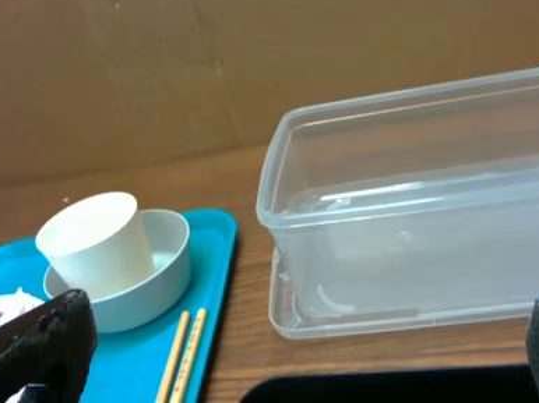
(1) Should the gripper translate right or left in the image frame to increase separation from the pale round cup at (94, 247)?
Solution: right
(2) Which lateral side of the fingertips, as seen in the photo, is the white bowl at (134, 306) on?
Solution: left
